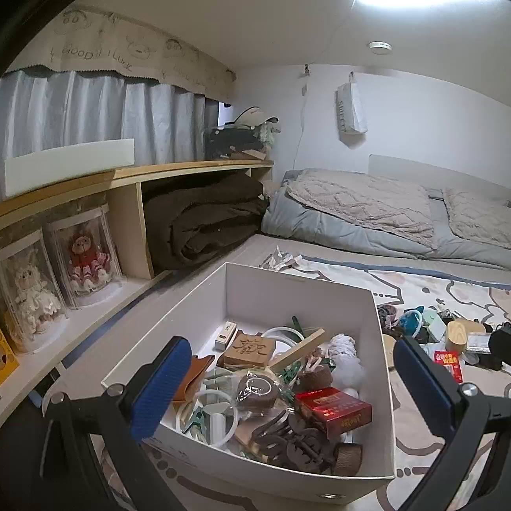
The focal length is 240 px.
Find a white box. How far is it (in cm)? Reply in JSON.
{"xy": [300, 289], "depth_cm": 41.2}
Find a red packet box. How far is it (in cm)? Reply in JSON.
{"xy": [334, 407], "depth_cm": 22.2}
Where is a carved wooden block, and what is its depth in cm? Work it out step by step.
Pixel: (249, 348)
Opposite edges: (227, 347), (274, 350)
Apparent size = √((274 − 227)² + (350 − 347)²) = 47 px
True size ≈ 7.1 cm
Depth = focal length × true size ÷ apparent size = 240 × 7.1 ÷ 47 = 36.3 cm
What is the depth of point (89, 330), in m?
0.354
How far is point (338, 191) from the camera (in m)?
0.993
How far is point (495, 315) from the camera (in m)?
0.486
